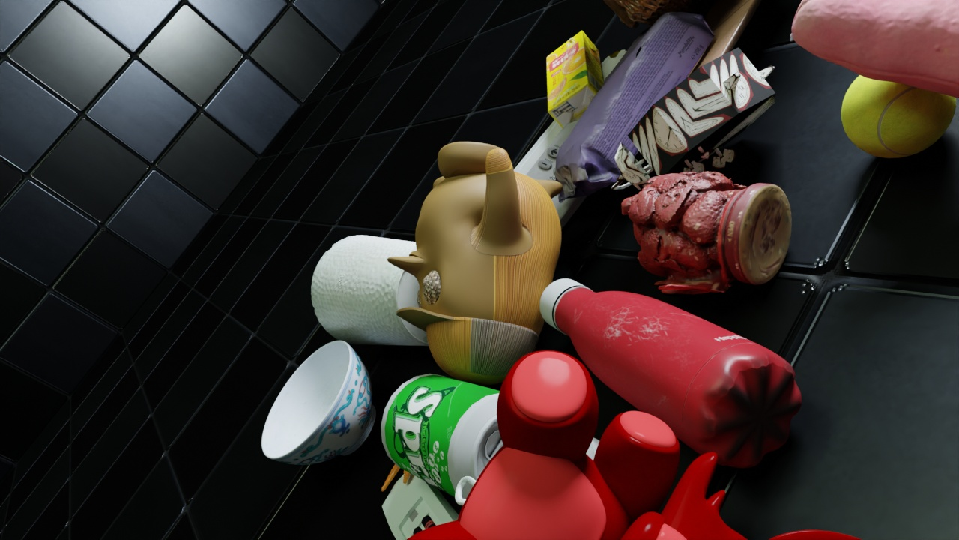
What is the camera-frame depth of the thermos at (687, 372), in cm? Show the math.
Opposite edges: (540, 304), (789, 430)
Real span parallel to the image plane ≈ 19.9 cm
Span in pixels = √((789 - 540)² + (430 - 304)²) = 279 px
Focal length ≈ 690 px
Distance from the camera = focal length · real span / span in pixels = 690 · 19.9 / 279 = 49.2 cm
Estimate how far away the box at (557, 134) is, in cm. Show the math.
Opposite edges: (625, 50), (521, 173)
Real span parallel to the image plane ≈ 19.2 cm
Span in pixels = √((625 - 521)² + (173 - 50)²) = 161 px
Distance from the camera = focal length · real span / span in pixels = 690 · 19.2 / 161 = 82.3 cm
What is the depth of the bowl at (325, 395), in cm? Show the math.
Opposite edges: (319, 347), (319, 463)
Real span parallel to the image plane ≈ 12.8 cm
Span in pixels = 463 - 347 = 116 px
Distance from the camera = focal length · real span / span in pixels = 690 · 12.8 / 116 = 76.1 cm
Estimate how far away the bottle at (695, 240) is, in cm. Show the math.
Opposite edges: (623, 214), (791, 214)
Real span parallel to the image plane ≈ 12.6 cm
Span in pixels = 791 - 623 = 168 px
Distance from the camera = focal length · real span / span in pixels = 690 · 12.6 / 168 = 51.8 cm
